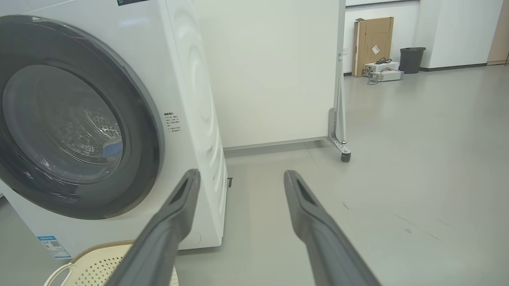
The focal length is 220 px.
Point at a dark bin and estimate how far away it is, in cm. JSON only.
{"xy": [411, 54], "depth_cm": 233.6}
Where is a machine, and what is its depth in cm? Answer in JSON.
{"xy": [84, 105], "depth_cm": 50.8}
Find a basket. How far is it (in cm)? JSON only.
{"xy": [92, 266], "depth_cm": 58.9}
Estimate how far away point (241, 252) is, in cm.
69.1
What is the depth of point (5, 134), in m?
0.499
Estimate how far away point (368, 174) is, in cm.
96.0
